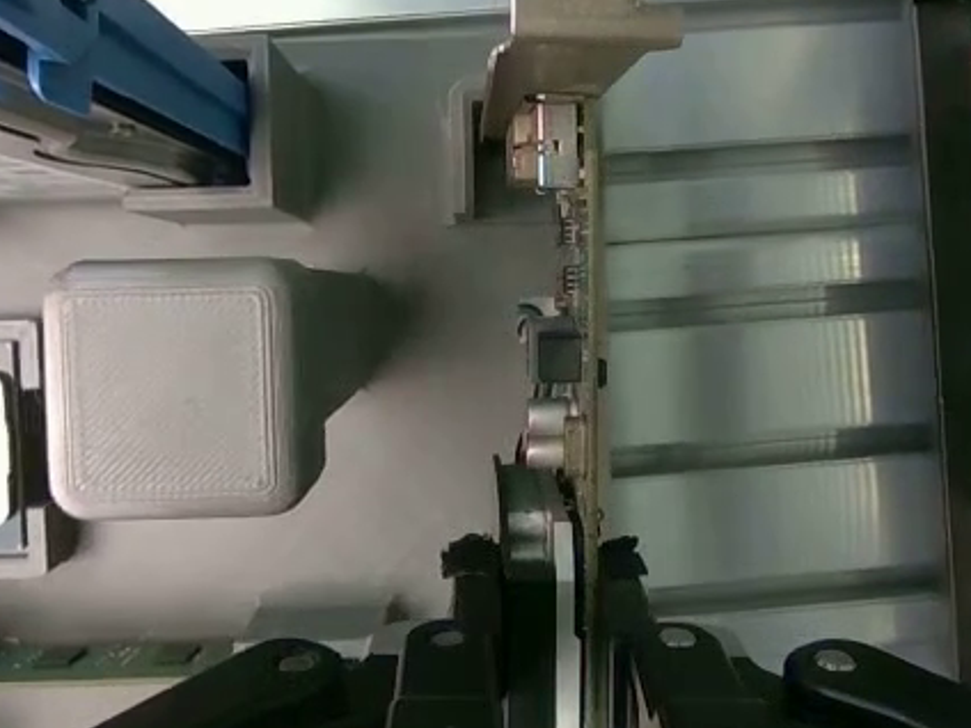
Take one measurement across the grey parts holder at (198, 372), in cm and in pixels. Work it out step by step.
Physical size: about 2.8 cm
Edges: (217, 259), (223, 516)
Apparent size = sqrt((223 - 217)^2 + (516 - 259)^2) = 257 px
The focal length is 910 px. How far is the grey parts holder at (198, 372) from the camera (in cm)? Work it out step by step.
Distance = focal length * physical size / apparent size = 910 * 2.8 / 257 = 9.9 cm
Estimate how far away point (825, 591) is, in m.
0.25
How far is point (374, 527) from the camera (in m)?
0.24
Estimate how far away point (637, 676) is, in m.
0.10
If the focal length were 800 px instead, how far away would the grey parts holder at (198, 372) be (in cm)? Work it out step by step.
Distance = focal length * physical size / apparent size = 800 * 2.8 / 257 = 8.7 cm
